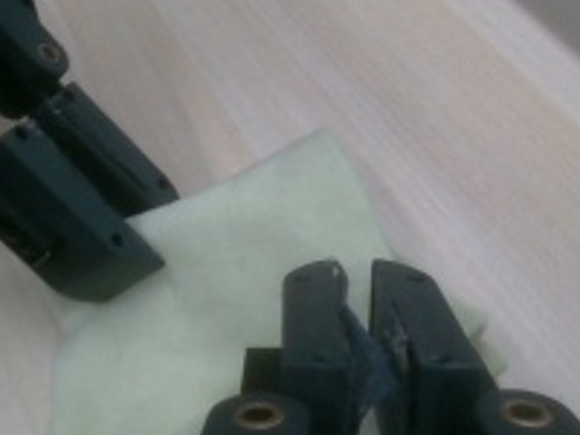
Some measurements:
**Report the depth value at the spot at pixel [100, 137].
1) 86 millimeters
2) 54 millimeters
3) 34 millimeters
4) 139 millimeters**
4

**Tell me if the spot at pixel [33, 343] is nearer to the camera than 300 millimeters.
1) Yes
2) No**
1

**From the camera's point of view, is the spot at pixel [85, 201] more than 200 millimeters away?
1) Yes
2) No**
2

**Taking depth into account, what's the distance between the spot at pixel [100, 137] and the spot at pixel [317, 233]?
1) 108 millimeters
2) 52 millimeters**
2

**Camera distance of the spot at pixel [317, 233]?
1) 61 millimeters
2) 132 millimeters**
2

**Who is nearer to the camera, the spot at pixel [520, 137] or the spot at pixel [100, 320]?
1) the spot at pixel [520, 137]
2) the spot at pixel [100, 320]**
2

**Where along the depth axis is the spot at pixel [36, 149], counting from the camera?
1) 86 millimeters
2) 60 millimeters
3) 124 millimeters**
3

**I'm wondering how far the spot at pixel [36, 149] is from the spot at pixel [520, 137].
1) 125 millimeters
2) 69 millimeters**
1

